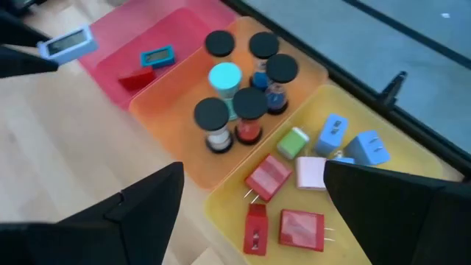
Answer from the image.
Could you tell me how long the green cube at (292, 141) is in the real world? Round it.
5 cm.
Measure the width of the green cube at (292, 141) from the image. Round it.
3 cm.
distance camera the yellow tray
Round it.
36 cm.
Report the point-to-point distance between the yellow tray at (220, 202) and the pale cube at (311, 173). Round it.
14 cm.
